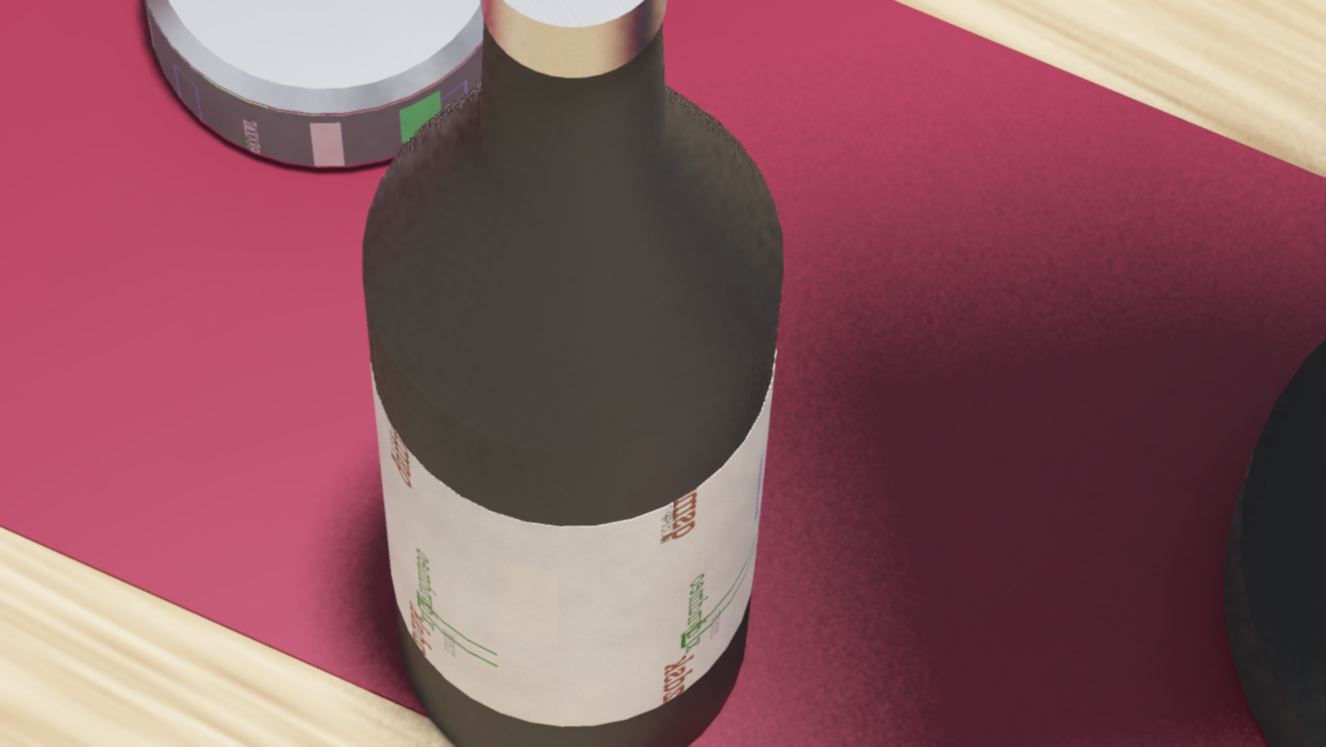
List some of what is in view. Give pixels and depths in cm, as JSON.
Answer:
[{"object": "bottle", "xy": [572, 388], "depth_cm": 79.1}]

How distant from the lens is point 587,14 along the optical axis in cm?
70.6

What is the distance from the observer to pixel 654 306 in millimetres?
783

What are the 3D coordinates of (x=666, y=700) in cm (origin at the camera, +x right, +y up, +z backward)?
(0.1, -6.7, -93.6)

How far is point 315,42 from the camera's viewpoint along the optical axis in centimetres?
100.3

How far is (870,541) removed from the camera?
99.5 cm

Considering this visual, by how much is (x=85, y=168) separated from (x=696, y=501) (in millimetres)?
241

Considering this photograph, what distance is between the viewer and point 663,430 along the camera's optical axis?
803 millimetres

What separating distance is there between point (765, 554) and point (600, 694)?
0.087 meters

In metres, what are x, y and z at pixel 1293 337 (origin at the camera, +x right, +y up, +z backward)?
(0.141, 0.008, -1.017)

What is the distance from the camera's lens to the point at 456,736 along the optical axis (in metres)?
0.968

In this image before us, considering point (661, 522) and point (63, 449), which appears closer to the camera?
point (661, 522)

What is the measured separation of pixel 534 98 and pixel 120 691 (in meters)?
0.290

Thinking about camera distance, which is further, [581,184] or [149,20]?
[149,20]

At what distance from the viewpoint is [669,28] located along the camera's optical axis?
104.6 centimetres

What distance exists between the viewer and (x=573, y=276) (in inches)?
30.44

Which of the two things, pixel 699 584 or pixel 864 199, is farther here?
pixel 864 199
